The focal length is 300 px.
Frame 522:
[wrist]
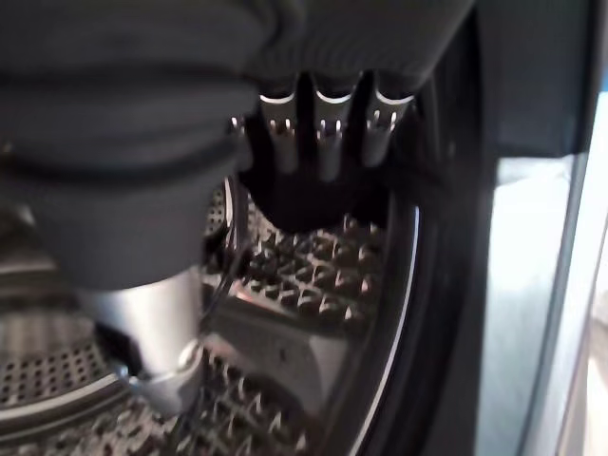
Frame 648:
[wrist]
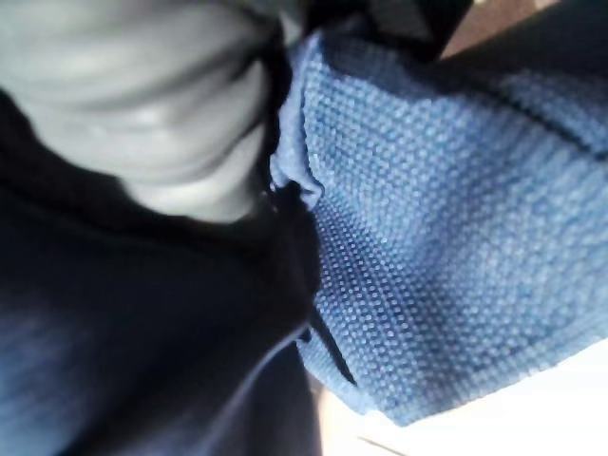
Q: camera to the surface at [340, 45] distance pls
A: That's 65 millimeters.
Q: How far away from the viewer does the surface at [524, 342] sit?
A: It's roughly 57 millimeters from the lens.
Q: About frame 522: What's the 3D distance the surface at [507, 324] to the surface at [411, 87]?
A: That's roughly 132 millimeters.
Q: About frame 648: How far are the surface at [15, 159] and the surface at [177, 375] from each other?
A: ~58 millimeters
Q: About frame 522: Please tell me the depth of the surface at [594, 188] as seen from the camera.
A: The surface at [594, 188] sits about 150 millimeters away.
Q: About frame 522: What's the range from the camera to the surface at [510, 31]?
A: The camera is 131 millimeters from the surface at [510, 31].
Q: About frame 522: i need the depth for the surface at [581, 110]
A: Depth: 146 millimeters.
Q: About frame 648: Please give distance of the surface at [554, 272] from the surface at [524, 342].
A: Straight line: 15 millimeters.
